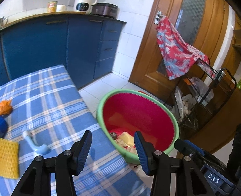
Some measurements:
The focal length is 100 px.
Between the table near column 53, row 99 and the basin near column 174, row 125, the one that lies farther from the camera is the basin.
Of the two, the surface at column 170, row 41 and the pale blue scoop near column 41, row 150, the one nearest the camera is the pale blue scoop near column 41, row 150.
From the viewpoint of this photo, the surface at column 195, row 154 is 0.10 metres away.
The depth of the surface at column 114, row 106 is 0.36 metres.
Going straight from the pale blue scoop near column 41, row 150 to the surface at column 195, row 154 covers 0.25 metres.
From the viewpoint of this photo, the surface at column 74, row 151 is 0.07 metres away.
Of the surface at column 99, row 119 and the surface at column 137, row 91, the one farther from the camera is the surface at column 137, row 91.
